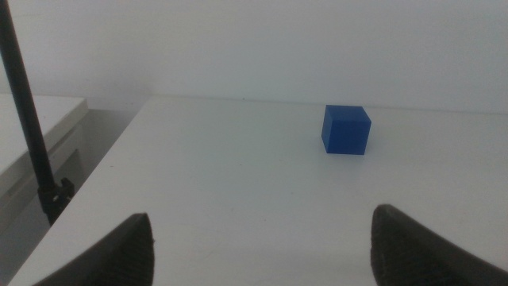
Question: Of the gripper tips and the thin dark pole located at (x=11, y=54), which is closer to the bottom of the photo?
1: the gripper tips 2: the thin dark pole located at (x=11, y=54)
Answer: 1: the gripper tips

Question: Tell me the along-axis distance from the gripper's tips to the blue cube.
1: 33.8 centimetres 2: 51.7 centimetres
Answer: 1: 33.8 centimetres

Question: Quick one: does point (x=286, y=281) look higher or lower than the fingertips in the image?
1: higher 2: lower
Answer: 2: lower

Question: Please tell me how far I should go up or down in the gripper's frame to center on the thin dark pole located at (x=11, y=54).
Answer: 1.7 centimetres up

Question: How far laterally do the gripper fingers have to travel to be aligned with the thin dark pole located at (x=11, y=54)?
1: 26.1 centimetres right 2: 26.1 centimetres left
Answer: 2: 26.1 centimetres left

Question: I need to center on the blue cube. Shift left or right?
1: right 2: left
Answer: 1: right

